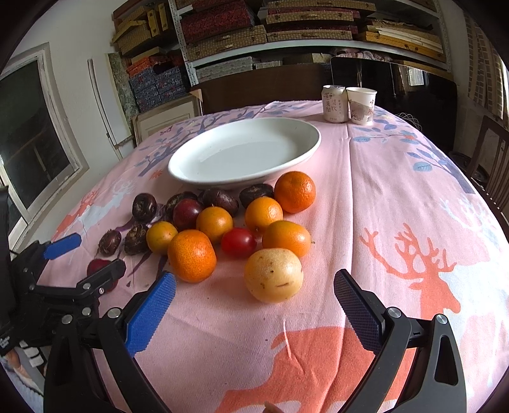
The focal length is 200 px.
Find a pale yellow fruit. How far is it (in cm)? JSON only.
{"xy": [273, 274], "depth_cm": 12.2}
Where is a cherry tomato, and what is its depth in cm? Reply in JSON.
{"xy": [239, 242], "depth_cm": 16.9}
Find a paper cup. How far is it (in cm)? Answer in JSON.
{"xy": [361, 105], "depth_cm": 33.6}
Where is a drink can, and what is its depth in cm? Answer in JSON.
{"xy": [334, 103], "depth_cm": 37.0}
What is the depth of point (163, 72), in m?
1.079
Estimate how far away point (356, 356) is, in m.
0.093
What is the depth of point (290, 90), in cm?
101.5
